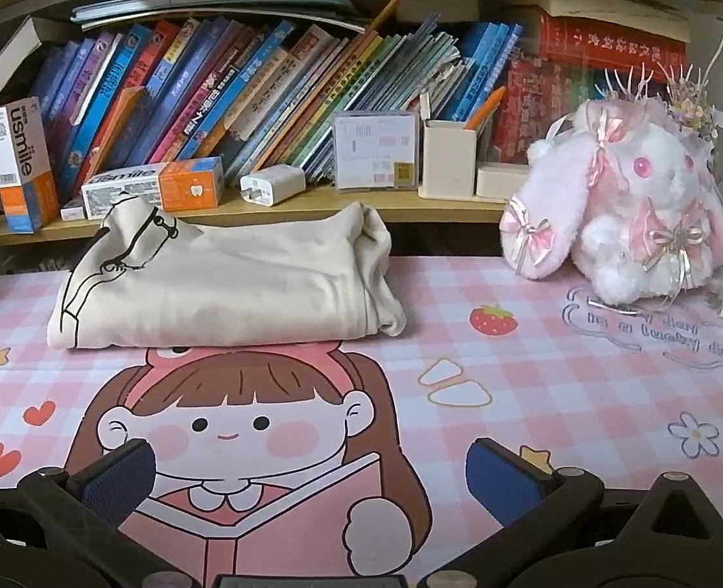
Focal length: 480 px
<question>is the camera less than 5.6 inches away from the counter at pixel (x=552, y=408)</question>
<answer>No.</answer>
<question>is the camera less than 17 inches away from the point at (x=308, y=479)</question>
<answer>Yes.</answer>
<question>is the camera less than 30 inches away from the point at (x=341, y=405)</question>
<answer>Yes.</answer>
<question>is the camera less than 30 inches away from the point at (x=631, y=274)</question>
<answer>Yes.</answer>
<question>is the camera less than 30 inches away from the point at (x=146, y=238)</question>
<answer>Yes.</answer>
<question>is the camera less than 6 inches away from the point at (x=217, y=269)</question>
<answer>No.</answer>
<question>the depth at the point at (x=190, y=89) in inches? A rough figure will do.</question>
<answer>About 17 inches.</answer>
